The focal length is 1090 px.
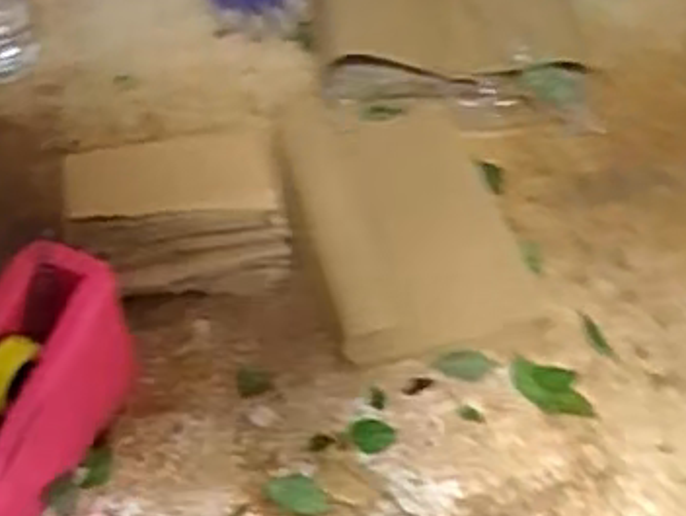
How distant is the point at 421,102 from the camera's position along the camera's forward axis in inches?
34.59

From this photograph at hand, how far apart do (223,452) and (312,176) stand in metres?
0.302

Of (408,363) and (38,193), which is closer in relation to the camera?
(408,363)

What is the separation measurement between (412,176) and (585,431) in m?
0.269

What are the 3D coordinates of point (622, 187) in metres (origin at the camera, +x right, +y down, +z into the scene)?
(0.220, -0.056, 0.872)

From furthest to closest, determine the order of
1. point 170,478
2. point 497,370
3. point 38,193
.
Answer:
point 38,193 → point 497,370 → point 170,478

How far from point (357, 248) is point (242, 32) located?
214 millimetres

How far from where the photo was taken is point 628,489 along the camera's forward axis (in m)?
0.707

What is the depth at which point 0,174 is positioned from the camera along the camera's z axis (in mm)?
854

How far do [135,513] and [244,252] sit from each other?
191 millimetres

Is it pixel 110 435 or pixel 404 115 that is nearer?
pixel 110 435

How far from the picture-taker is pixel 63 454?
66.3 centimetres

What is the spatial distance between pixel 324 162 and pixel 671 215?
27.8 centimetres

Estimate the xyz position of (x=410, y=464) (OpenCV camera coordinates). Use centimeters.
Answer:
(4.2, 13.0, 70.4)

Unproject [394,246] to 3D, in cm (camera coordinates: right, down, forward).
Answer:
(4.3, -1.0, 92.4)

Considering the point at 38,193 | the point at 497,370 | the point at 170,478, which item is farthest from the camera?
the point at 38,193

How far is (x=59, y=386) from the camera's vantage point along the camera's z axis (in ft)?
2.130

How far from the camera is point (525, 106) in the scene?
2.958 feet

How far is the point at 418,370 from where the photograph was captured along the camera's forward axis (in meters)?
0.741

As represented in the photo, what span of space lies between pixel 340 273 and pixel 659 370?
285 millimetres

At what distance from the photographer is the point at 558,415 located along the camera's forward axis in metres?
0.734

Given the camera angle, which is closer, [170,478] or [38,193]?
[170,478]

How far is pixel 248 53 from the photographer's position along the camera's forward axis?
92.8 cm
